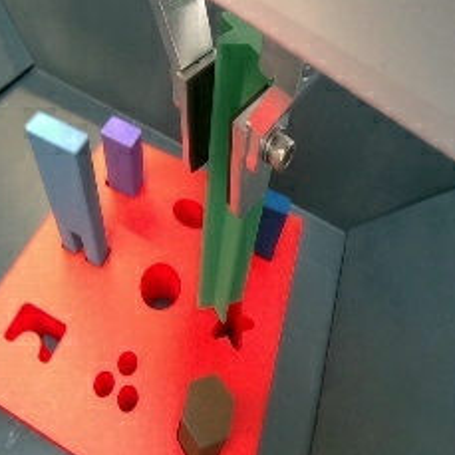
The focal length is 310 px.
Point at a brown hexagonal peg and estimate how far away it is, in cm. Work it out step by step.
Pixel: (205, 428)
Edge pixels: (183, 416), (228, 425)
Size in pixels = √((228 - 183)² + (425 - 416)²) = 46 px
True size ≈ 2.7 cm
Depth = focal length · true size / size in pixels = 310 · 2.7 / 46 = 18.2 cm
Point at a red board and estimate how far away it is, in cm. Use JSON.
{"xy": [120, 416], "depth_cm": 22.3}
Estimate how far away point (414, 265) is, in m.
0.300
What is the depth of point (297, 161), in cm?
37.8
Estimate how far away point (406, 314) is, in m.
0.278
